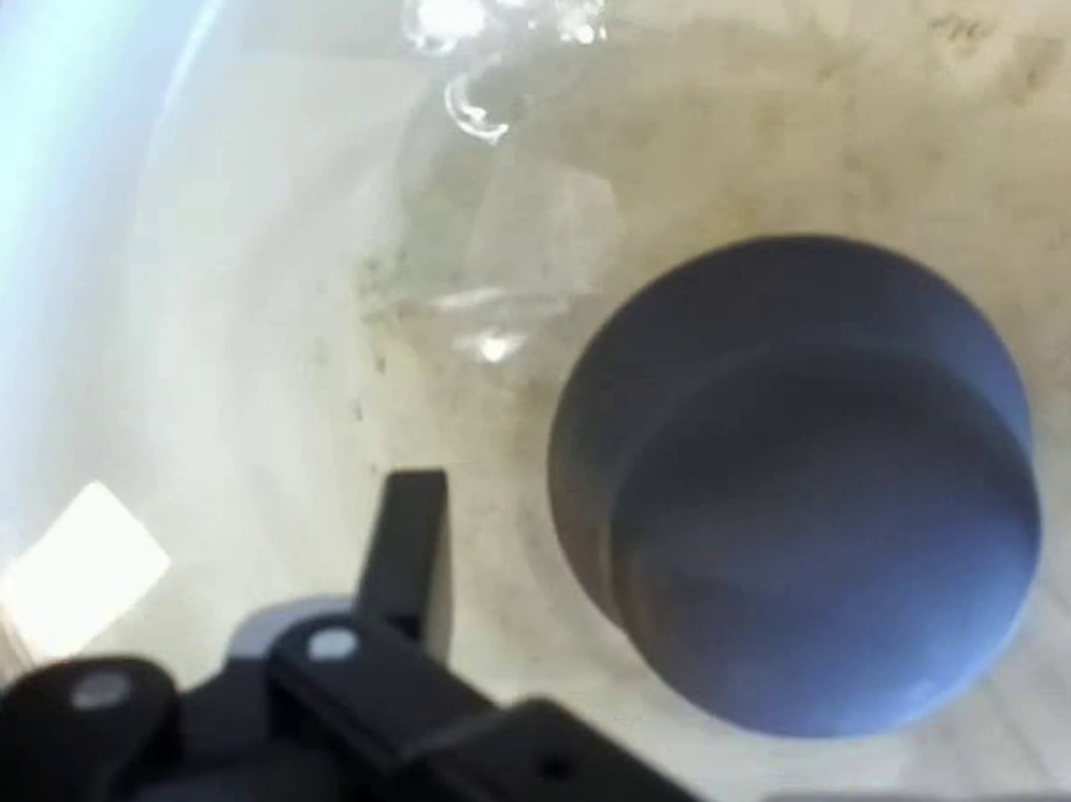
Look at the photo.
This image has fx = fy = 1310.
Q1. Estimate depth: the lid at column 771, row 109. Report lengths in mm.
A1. About 258 mm.

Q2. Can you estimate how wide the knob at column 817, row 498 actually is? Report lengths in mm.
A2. About 61 mm.

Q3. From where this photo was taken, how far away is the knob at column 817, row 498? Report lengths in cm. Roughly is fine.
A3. About 15 cm.

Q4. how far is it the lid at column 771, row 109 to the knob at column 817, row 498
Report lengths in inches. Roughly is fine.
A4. About 5 in.

